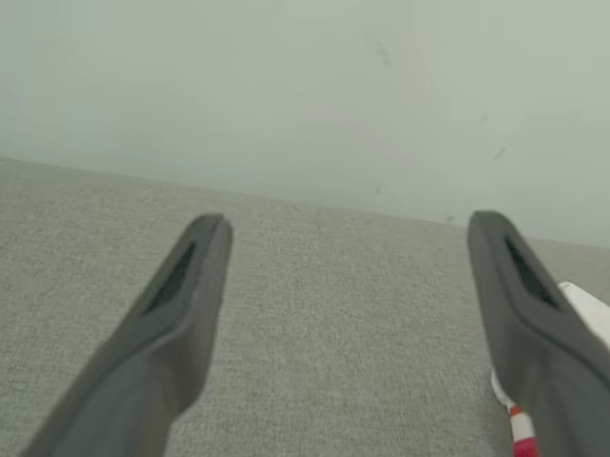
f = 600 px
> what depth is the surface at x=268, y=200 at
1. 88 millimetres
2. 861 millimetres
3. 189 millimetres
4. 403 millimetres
4
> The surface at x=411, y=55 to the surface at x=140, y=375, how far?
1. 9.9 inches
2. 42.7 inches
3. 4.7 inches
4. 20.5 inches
4
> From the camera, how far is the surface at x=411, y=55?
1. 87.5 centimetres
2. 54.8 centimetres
2
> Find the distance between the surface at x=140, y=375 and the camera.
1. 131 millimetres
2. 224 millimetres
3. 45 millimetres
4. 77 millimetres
4
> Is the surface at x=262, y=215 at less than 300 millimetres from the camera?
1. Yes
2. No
2
